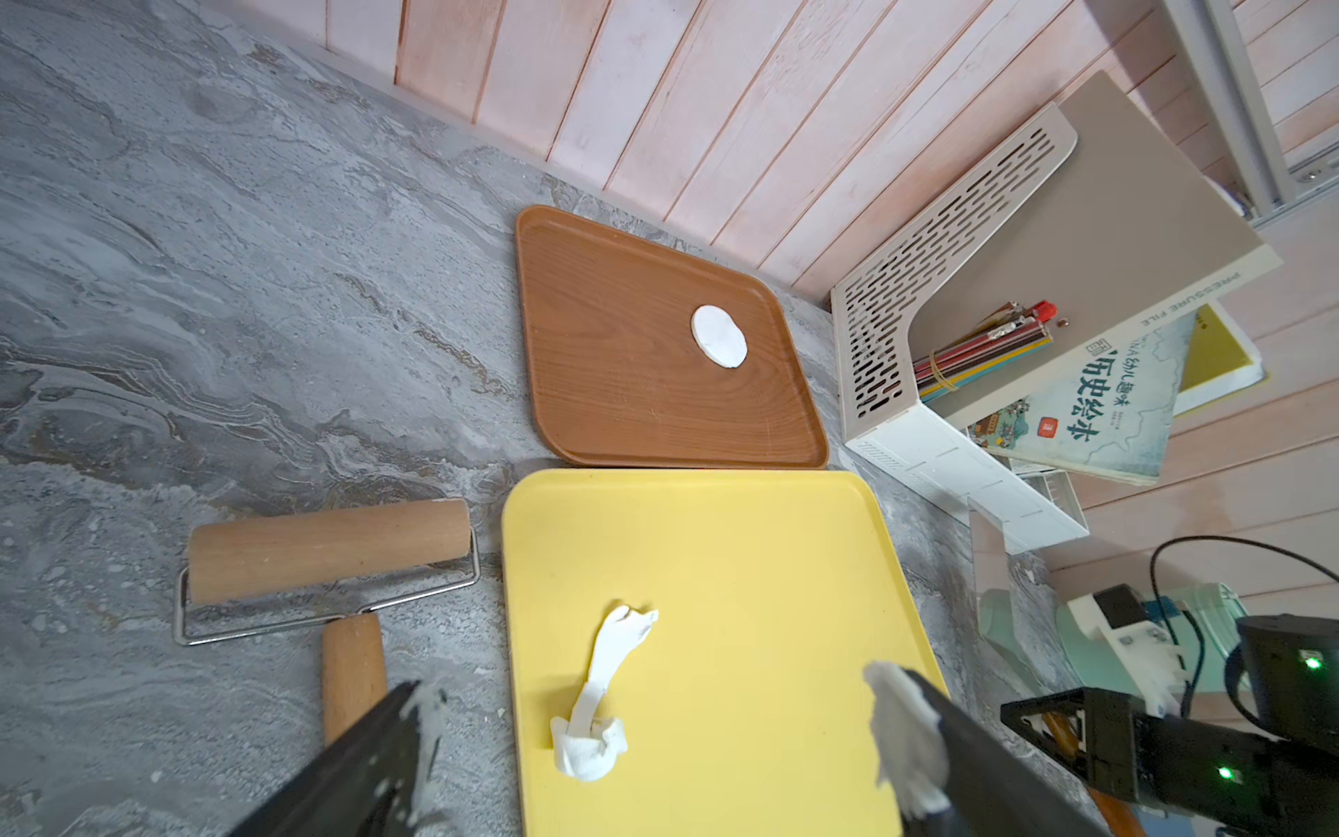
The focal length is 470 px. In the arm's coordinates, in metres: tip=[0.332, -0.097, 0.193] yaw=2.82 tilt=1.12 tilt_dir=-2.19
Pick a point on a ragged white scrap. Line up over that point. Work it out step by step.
Ragged white scrap: pixel (591, 755)
Where the gripper would land: (462, 727)
Error right in the image ≈ 0.053 m
Error up in the image ≈ -0.011 m
Image right, in the arm's axes = (cos(yaw), sin(yaw)) = (cos(2.82), sin(2.82)) = (-0.949, 0.316)
Image up, in the arm's axes = (-sin(yaw), cos(yaw)) = (-0.316, -0.949)
Move = error right · image right + error up · image up = 0.053 · (-0.949, 0.316) + (-0.011) · (-0.316, -0.949) = (-0.047, 0.027) m
New position = tip + move = (0.332, -0.097) + (-0.047, 0.027) = (0.285, -0.070) m
Distance to move = √((-0.047)² + 0.027²) = 0.054 m
Already lined up (within 0.02 m)? 0.054 ≥ 0.02, so no
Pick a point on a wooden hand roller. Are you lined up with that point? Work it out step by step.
Wooden hand roller: pixel (327, 547)
Where the gripper would land: (462, 727)
Error right in the image ≈ -0.077 m
Error up in the image ≈ 0.062 m
Image right, in the arm's axes = (cos(yaw), sin(yaw)) = (cos(2.82), sin(2.82)) = (-0.949, 0.316)
Image up, in the arm's axes = (-sin(yaw), cos(yaw)) = (-0.316, -0.949)
Move = error right · image right + error up · image up = -0.077 · (-0.949, 0.316) + 0.062 · (-0.316, -0.949) = (0.053, -0.083) m
New position = tip + move = (0.332, -0.097) + (0.053, -0.083) = (0.385, -0.180) m
Distance to move = √(0.053² + (-0.083)²) = 0.098 m
Lined up (within 0.02 m)? 0.098 ≥ 0.02, so no
